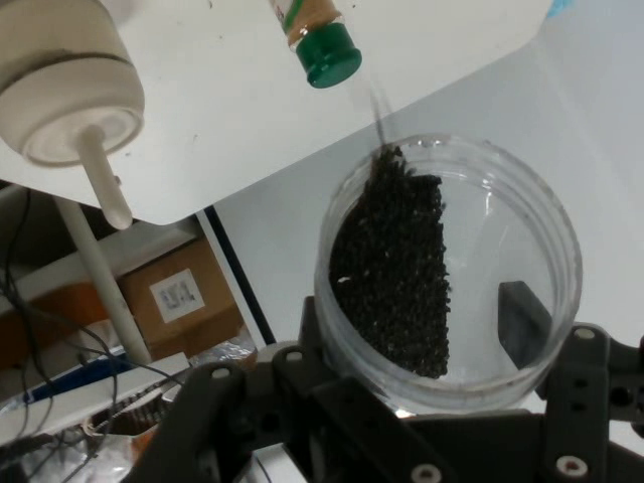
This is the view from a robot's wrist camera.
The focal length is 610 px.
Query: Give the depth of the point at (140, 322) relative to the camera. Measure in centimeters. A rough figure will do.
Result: 143 centimeters
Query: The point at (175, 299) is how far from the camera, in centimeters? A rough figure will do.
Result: 142 centimeters
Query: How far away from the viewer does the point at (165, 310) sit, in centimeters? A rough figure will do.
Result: 142 centimeters
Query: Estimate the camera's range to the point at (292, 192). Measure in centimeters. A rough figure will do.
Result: 115 centimeters
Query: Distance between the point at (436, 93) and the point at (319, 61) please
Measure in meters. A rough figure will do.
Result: 0.80 meters
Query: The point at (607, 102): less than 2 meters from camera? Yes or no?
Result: Yes
